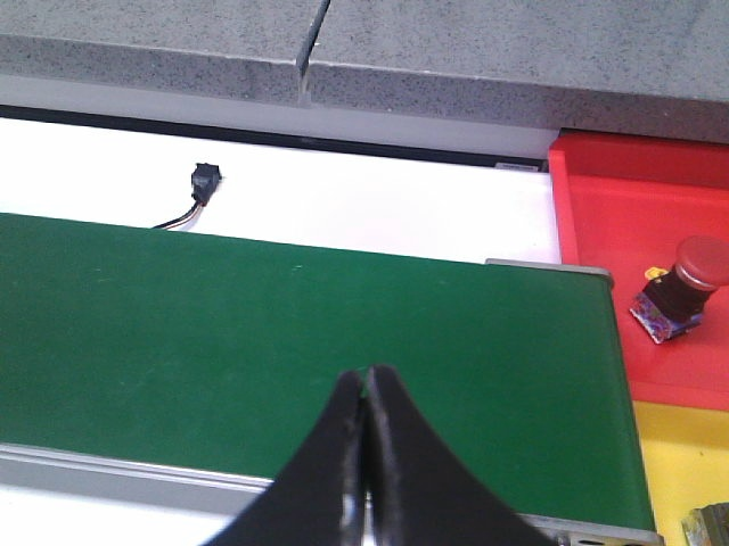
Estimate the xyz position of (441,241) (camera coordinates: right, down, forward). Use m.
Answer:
(0.066, -0.015, 0.459)

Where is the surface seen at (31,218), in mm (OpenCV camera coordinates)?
(-217, -27, 373)

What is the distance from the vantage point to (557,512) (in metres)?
0.262

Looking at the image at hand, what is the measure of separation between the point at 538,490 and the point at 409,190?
0.951 ft

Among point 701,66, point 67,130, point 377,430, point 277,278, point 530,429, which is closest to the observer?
point 377,430

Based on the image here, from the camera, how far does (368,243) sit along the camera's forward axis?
457mm

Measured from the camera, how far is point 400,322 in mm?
326

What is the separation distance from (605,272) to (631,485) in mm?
131

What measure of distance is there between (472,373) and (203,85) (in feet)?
1.108

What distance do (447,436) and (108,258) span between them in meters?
0.231

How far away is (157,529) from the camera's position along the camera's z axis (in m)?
0.321

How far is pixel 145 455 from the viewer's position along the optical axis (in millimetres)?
277

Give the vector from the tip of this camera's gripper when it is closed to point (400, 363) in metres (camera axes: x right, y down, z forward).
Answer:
(0.019, 0.025, 0.194)

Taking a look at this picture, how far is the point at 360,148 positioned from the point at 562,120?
17.9cm

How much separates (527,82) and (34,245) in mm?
369

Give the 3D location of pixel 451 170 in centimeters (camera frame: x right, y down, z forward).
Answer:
(8.4, -8.3, 51.7)

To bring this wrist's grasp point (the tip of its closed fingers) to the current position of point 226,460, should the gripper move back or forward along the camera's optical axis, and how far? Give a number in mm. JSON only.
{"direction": "forward", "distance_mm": 159}

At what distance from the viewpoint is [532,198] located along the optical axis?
495 millimetres

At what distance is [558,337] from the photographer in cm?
32.2

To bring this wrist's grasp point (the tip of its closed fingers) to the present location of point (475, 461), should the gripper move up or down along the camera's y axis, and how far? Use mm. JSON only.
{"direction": "down", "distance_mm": 67}

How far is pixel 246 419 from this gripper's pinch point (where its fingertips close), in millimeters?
190

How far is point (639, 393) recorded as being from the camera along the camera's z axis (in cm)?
34.1

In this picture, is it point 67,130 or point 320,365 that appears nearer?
point 320,365

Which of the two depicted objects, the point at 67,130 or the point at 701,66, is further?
the point at 67,130

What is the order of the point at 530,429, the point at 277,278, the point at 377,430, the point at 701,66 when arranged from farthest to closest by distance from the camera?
the point at 701,66 → the point at 277,278 → the point at 530,429 → the point at 377,430

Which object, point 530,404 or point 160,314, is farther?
point 160,314

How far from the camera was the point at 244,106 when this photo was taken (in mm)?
512
